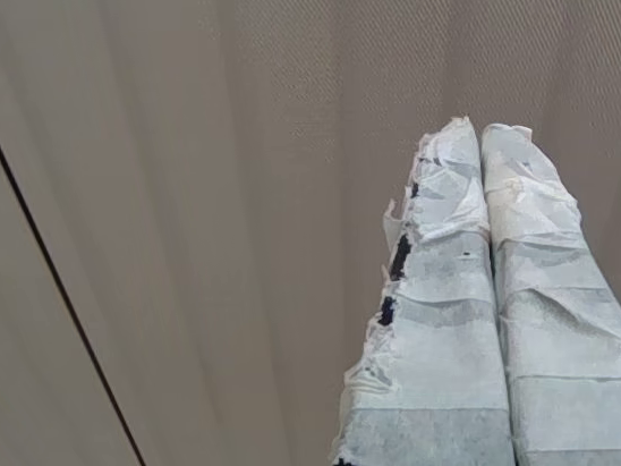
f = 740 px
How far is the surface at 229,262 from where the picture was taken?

Approximately 40.1 centimeters

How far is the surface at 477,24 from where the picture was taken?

Approximately 28.4 centimeters

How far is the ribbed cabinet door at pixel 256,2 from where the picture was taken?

Approximately 28.6 centimeters

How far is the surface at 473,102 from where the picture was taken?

Approximately 31.3 centimeters

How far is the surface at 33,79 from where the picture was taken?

Approximately 32.4 centimeters

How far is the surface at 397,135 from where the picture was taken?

Approximately 32.9 centimeters

